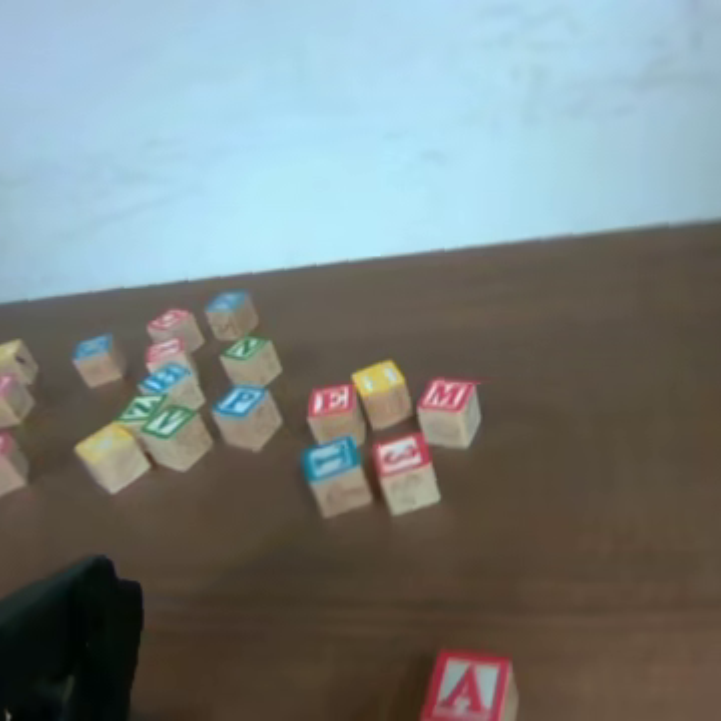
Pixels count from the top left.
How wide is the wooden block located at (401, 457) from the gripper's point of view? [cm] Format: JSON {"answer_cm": 2.9}
